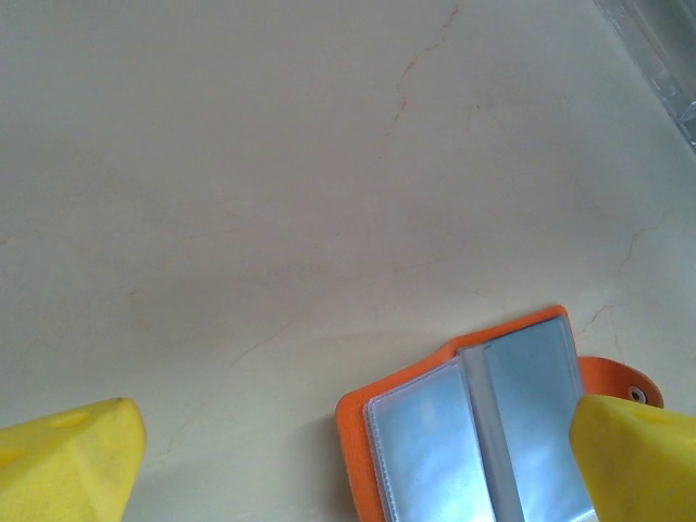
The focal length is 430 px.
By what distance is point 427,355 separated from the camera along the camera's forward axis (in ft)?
0.636

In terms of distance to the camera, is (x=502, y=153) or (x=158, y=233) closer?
(x=158, y=233)

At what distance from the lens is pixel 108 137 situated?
15.5 cm

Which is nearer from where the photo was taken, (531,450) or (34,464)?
(34,464)

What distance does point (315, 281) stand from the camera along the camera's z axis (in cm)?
17.8

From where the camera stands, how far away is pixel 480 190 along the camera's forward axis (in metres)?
0.214

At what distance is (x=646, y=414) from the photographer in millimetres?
80

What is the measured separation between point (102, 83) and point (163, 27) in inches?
1.31

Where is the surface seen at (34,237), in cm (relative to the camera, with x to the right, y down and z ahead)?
(-10.7, -0.8, 14.4)

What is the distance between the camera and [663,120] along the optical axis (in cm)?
27.4

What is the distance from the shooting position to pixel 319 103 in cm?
18.7

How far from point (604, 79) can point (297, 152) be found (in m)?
0.203

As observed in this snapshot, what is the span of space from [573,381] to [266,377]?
0.155m

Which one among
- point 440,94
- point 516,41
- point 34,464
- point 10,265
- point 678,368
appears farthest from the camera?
point 678,368

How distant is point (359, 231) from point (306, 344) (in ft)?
0.176

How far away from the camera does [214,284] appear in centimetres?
16.4

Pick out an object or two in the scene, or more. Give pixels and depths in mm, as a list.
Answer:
- card holder [479, 425]: 184 mm

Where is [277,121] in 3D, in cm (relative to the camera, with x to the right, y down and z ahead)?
(-3.0, -5.8, 17.9)
